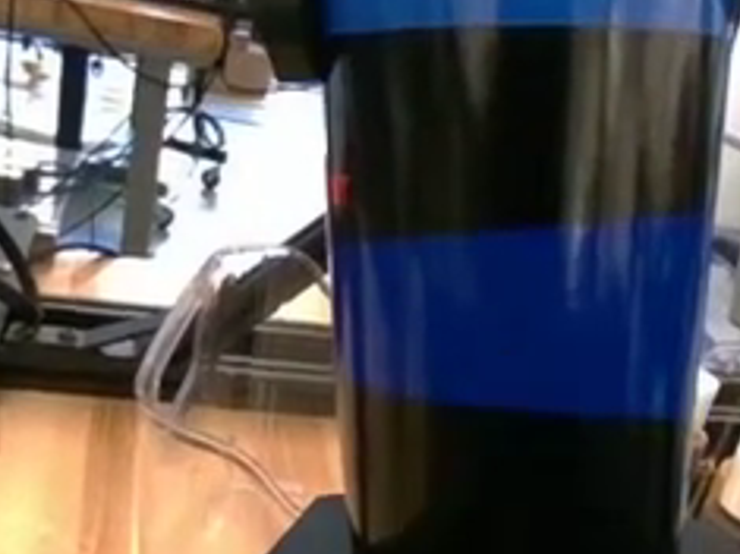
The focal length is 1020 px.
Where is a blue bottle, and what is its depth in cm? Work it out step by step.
Position in the image: (521, 275)
Edges: (335, 311), (700, 311)
Span in the image = 700 - 335 = 365 px
True span: about 2.9 cm
Depth = focal length * true span / span in the image = 1020 * 2.9 / 365 = 8.1 cm
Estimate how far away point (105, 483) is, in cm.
43.3
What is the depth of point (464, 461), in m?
0.078
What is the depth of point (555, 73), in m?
0.070
